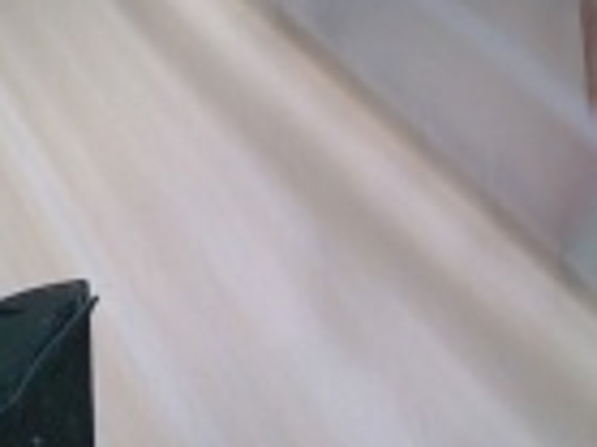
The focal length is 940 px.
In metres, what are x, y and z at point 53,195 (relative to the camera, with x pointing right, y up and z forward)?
(-0.058, 0.006, 0.221)

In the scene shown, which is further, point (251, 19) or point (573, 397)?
point (251, 19)

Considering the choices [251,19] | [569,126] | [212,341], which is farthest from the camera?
[251,19]

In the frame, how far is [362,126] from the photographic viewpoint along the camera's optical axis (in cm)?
23.7

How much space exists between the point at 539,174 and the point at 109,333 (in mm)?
96

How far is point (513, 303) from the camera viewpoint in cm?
20.4

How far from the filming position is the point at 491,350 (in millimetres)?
196

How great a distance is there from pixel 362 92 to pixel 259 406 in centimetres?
9.4

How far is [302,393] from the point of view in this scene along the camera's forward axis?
0.619 feet

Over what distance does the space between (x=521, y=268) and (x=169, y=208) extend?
0.082 m

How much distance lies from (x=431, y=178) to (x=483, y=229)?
1.9cm

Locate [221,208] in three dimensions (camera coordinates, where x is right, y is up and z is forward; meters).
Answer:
(-0.018, 0.003, 0.219)

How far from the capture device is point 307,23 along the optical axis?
25.1 centimetres

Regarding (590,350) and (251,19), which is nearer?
(590,350)

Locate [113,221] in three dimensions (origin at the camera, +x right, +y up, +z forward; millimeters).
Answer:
(-43, 0, 216)

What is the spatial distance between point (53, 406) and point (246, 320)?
4.56 inches

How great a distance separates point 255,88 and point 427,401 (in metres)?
0.098

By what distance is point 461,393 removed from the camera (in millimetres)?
190

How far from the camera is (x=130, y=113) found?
0.238m

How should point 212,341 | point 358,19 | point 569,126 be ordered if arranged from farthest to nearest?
point 358,19 → point 212,341 → point 569,126

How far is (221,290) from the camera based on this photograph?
8.06 inches

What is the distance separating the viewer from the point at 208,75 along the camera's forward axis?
0.811 feet
